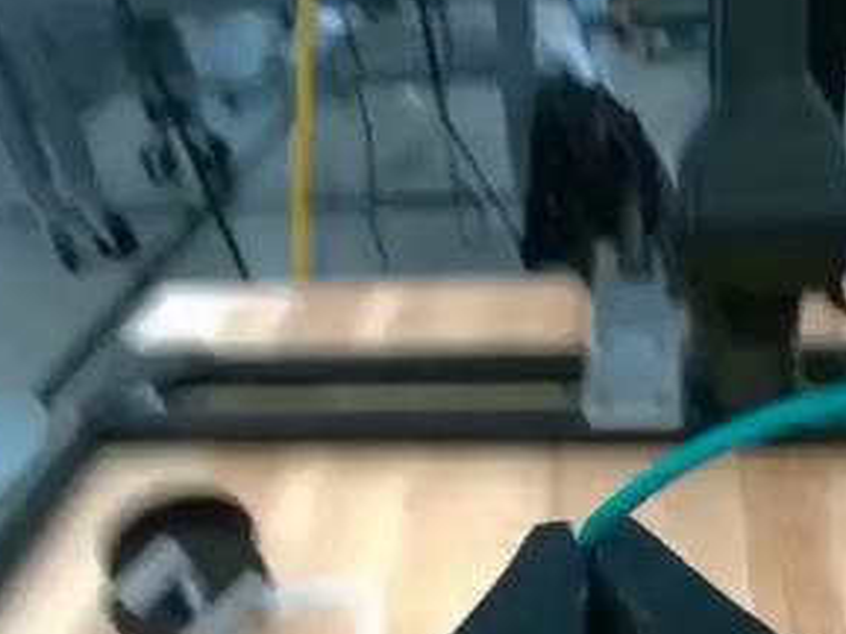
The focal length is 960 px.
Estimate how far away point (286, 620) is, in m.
0.432
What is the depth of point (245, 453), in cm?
53.5
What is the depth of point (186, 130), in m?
2.896
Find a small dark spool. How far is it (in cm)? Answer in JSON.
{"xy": [207, 520], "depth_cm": 41.0}
